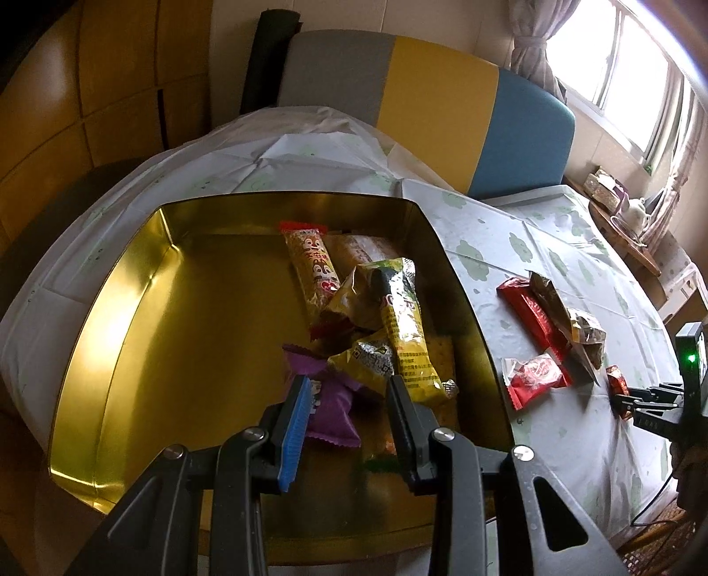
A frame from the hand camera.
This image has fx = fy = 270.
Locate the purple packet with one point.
(329, 412)
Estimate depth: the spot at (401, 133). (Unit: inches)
30.3 inches
